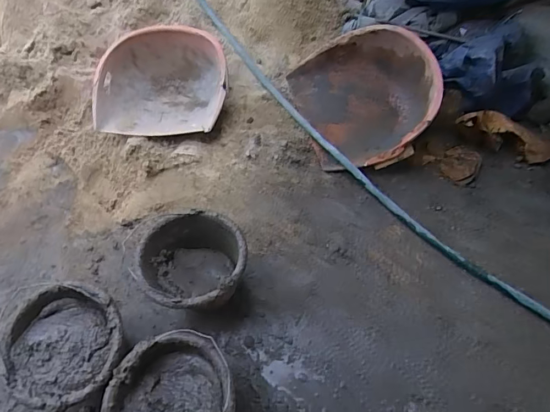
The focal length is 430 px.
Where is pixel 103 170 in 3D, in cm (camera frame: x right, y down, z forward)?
(-55.8, -11.7, 139.0)

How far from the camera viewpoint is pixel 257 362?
3.236 ft

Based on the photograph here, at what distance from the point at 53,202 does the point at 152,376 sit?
733mm

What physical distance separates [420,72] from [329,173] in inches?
16.04

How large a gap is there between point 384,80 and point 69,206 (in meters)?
1.05

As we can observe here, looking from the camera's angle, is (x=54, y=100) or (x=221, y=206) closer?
(x=221, y=206)

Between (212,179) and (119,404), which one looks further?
(212,179)

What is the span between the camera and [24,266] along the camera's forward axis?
117.1 cm

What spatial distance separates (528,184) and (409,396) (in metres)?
0.67

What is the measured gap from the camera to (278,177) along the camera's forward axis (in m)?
1.25

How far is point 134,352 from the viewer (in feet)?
2.79

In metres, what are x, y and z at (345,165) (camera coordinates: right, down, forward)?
(0.202, -0.116, 1.233)

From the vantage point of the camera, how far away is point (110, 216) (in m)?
1.28

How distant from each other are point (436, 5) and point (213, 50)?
2.401 feet

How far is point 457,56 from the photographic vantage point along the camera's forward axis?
1.29 meters

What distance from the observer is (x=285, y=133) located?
4.358 feet

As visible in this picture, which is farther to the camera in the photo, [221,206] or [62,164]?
[62,164]

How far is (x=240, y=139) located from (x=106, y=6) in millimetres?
1112

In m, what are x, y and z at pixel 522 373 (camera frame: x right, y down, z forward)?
(0.540, 0.365, 0.933)

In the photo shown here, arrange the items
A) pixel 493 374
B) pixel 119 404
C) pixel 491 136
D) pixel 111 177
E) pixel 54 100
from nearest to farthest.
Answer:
pixel 119 404 < pixel 493 374 < pixel 491 136 < pixel 111 177 < pixel 54 100

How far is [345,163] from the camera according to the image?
4.043 ft

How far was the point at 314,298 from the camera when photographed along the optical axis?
3.462 ft

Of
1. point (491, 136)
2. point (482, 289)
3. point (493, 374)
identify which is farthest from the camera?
point (491, 136)
